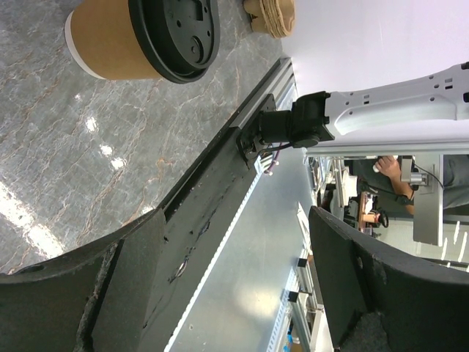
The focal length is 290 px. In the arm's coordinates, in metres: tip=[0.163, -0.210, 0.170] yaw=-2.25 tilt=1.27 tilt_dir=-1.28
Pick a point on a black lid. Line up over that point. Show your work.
Black lid: pixel (176, 31)
Going straight down, the gripper lands at: (56, 203)
Offset right in the picture ≈ 0.016 m
Offset up in the picture ≈ 0.120 m
Picture right, in the arm's axes = (cos(yaw), sin(yaw)) = (cos(-2.25), sin(-2.25)) = (-0.628, -0.778)
Picture up, in the arm's axes = (-sin(yaw), cos(yaw)) = (0.778, -0.628)
Move = offset right · picture right + offset up · picture up = 0.016 · (-0.628, -0.778) + 0.120 · (0.778, -0.628) = (0.083, -0.088) m
Goal = tip + move = (0.163, -0.210) + (0.083, -0.088) = (0.246, -0.298) m
Distance to move = √(0.083² + (-0.088)²) = 0.121 m
Lined up before the move (within 0.02 m)? 0.121 ≥ 0.02, so no
